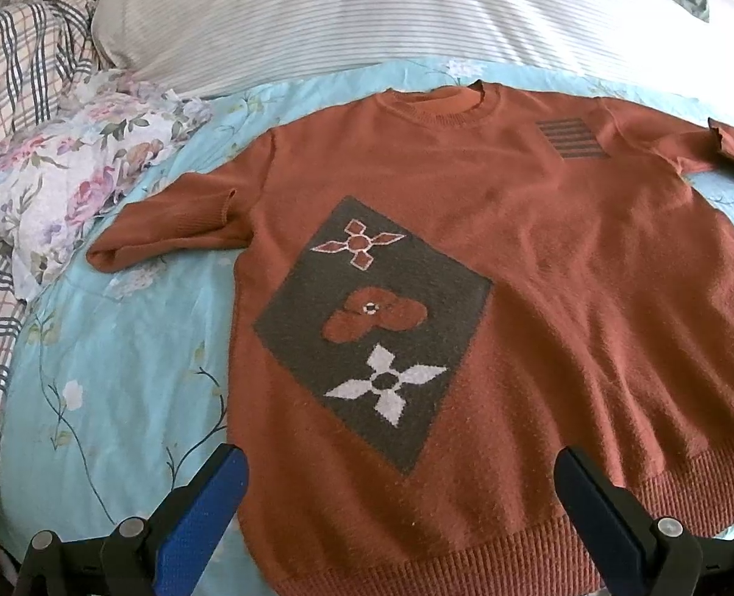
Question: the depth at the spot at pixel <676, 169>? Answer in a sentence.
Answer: It's roughly 29.1 centimeters from the lens.

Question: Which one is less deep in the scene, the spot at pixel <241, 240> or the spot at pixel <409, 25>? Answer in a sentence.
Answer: Pretty sure it's the spot at pixel <241, 240>.

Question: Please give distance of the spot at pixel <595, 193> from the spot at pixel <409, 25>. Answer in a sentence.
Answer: It comes to 40.5 centimeters.

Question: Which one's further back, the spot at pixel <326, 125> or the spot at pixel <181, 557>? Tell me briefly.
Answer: Looks like the spot at pixel <326, 125>.

